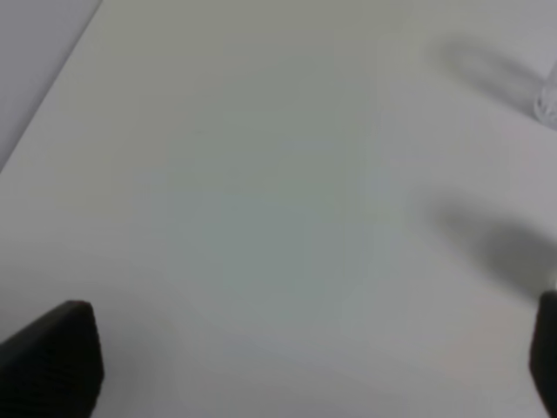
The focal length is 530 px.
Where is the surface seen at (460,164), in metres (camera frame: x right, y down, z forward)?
(0.152, -0.034, 0.442)

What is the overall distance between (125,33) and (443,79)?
32.6cm

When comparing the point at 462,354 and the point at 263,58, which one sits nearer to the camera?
the point at 462,354

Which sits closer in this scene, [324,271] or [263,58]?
[324,271]

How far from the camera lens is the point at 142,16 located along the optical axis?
22.70 inches

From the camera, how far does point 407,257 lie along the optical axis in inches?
15.22

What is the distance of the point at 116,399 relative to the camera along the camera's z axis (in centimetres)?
32.6

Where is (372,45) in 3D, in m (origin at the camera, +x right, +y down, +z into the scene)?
(0.097, -0.162, 0.541)

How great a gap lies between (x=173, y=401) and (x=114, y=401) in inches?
1.42

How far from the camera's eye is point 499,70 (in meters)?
0.516

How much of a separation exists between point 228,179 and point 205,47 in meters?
0.179

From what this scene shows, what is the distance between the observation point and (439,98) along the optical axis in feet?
1.612

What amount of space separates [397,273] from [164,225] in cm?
17.8

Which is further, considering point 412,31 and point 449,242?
point 412,31

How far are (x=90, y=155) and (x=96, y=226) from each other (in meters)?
0.078

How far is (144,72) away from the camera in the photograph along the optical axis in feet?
1.703

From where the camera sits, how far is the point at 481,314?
0.359 metres

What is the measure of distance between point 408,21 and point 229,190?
0.291 meters

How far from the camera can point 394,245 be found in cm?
39.3

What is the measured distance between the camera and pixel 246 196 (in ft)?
1.387

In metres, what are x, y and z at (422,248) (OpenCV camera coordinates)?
(0.107, 0.032, 0.391)
